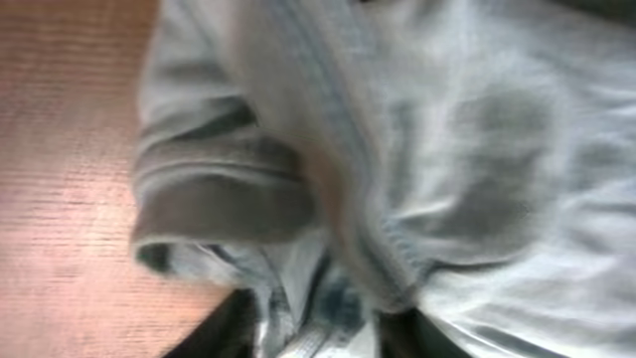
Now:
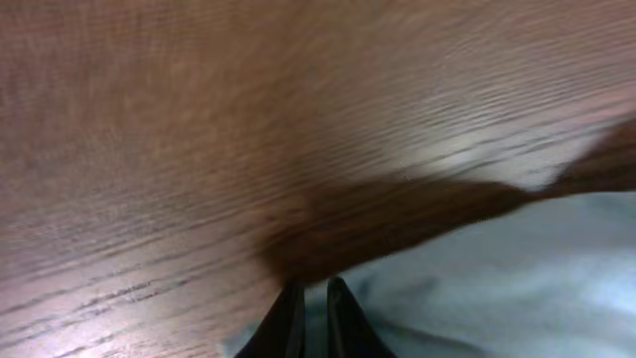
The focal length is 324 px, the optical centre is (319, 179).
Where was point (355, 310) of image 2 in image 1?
on the gripper
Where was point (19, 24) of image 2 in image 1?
out of view
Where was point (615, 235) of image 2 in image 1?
out of view
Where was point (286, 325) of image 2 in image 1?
on the gripper
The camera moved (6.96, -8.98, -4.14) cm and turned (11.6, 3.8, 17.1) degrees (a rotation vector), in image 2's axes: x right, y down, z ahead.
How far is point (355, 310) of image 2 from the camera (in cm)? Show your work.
Match in image 1: it moves with the camera, so can't triangulate
Depth ≈ 7.1 cm
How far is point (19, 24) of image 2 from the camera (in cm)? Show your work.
Match in image 1: out of view, so can't triangulate
Depth ≈ 7.7 cm
